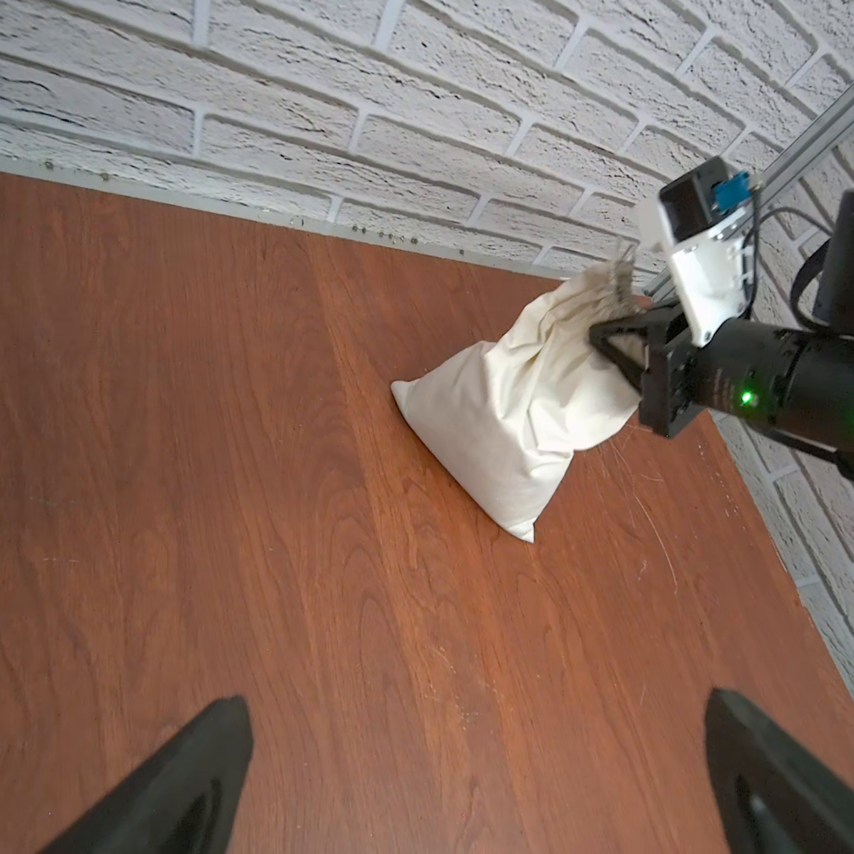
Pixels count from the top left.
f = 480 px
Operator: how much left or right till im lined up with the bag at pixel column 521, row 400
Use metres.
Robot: 0.03 m right.
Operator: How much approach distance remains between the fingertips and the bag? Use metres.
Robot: 0.29 m.
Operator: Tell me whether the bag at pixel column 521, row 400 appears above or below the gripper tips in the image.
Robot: Above.
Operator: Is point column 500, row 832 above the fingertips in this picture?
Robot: No.
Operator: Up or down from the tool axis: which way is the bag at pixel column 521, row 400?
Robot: Down.
